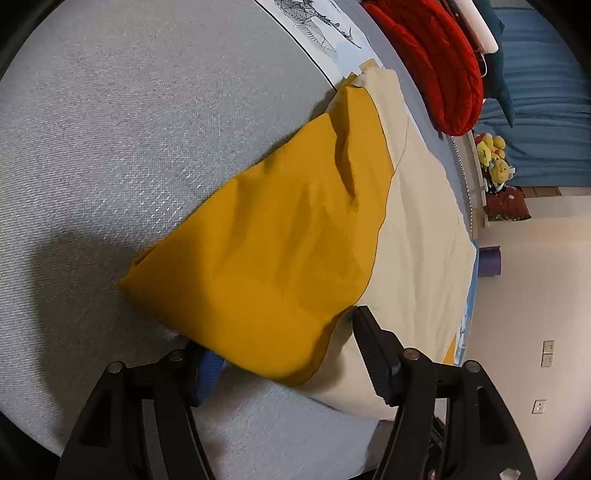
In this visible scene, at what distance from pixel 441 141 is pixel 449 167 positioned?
0.113 metres

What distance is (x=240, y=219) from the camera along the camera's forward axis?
101mm

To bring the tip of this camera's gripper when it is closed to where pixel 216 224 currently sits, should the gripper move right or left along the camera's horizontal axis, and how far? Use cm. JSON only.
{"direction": "left", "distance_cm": 3.4}

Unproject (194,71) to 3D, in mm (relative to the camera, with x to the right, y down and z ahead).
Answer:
(-62, -109, 97)

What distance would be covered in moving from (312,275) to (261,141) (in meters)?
0.089

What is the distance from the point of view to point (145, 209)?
8.7 cm

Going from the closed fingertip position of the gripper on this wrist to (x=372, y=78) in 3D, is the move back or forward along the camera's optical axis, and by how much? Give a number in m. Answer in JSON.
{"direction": "forward", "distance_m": 0.048}

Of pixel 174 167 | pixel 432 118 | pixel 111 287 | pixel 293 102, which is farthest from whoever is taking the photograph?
pixel 432 118

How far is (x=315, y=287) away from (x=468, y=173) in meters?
1.467

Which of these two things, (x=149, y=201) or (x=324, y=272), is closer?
(x=149, y=201)

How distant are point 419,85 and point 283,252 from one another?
0.758m

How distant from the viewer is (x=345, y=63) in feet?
0.713

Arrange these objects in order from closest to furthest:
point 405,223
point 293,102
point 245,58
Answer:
point 245,58 < point 293,102 < point 405,223

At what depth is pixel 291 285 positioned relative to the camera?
11.2cm

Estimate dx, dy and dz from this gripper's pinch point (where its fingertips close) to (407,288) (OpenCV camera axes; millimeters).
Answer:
(107, 2, 64)

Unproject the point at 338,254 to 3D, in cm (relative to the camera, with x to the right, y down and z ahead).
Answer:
(2.4, 0.2, 12.1)

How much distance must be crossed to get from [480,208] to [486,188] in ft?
0.538

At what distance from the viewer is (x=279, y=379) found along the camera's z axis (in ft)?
0.345

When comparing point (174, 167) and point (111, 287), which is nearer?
point (111, 287)

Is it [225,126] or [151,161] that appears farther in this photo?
[225,126]

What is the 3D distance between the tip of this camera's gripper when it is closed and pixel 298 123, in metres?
0.134

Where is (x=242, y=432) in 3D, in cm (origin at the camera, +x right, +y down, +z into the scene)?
(-3.5, 12.3, 11.3)

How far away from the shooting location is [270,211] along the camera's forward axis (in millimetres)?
108

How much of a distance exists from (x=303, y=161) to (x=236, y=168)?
0.038 m

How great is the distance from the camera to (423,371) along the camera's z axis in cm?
6.4

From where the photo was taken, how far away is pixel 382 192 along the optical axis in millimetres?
157

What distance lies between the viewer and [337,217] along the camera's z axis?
123 mm
